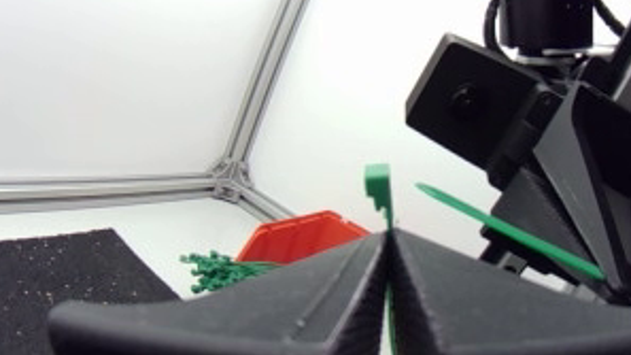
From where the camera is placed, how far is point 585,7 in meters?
0.22

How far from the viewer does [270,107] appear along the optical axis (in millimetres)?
1008

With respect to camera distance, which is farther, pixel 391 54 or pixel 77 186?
pixel 391 54

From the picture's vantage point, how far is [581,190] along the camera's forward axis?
125 mm

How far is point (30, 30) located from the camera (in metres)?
0.57

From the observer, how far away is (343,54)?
0.91 metres

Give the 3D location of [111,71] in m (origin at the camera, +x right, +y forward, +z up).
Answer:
(-0.334, 0.717, 0.159)

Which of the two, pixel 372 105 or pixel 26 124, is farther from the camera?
pixel 372 105

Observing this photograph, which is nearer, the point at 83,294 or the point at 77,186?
the point at 83,294

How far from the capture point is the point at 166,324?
0.05 metres

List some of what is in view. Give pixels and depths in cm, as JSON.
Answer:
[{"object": "red box", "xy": [298, 237], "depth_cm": 74.1}]

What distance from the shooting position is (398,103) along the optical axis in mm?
857

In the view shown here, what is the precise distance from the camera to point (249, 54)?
949 mm

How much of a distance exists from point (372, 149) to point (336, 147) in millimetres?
77

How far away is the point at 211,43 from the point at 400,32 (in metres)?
0.35

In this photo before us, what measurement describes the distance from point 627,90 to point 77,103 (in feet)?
2.42

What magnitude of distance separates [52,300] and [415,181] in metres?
0.62

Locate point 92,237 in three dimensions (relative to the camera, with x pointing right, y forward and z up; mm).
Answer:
(-325, 647, -94)
